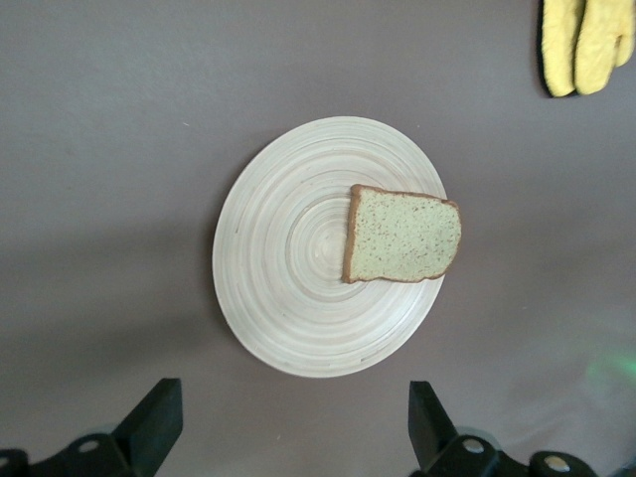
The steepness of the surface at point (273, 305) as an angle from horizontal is 13°.
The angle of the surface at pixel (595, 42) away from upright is 73°.
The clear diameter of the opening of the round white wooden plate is 11.0 in.
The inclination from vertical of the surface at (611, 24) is 86°.
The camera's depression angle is 63°.
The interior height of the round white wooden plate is 1.2 in.
